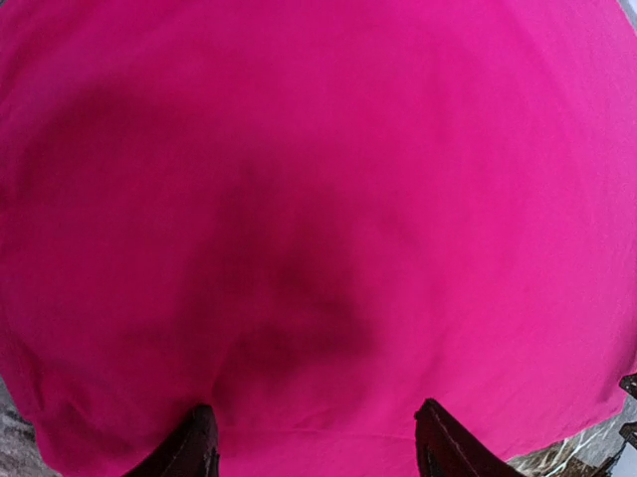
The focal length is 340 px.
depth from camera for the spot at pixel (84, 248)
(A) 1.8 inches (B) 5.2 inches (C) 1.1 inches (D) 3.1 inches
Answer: D
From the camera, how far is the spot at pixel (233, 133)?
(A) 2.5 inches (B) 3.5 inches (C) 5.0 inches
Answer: B
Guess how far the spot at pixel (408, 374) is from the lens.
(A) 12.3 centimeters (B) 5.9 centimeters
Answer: A
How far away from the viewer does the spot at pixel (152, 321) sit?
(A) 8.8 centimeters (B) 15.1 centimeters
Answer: A
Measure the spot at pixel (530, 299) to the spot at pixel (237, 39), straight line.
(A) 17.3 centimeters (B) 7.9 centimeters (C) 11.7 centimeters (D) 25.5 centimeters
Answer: A
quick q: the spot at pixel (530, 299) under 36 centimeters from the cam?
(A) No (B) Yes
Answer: B
